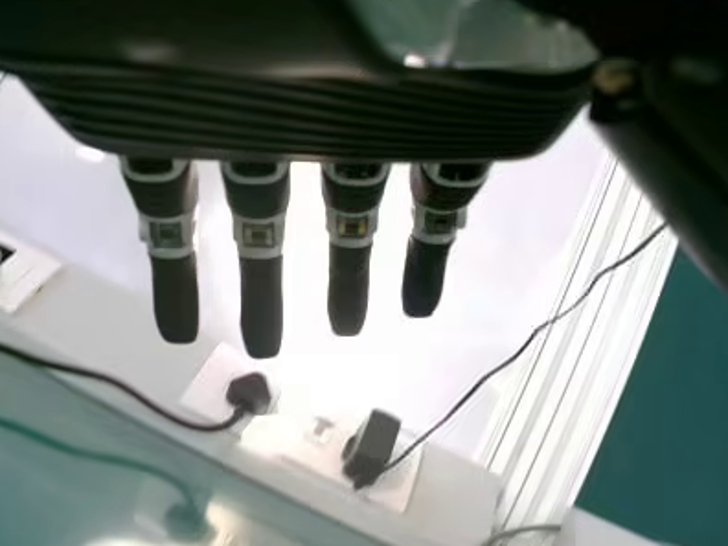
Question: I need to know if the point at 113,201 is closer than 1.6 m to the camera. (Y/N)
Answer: Y

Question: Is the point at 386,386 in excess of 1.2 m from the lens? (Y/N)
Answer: N

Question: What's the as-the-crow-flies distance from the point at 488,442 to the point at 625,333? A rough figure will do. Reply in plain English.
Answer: Roughly 0.17 m in a straight line.

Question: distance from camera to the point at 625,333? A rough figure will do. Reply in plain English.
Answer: 0.65 m or so.

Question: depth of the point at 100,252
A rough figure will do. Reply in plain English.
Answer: Maybe 0.65 m.

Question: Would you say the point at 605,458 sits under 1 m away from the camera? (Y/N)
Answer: Y

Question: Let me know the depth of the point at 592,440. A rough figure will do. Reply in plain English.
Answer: It's about 0.63 m away.

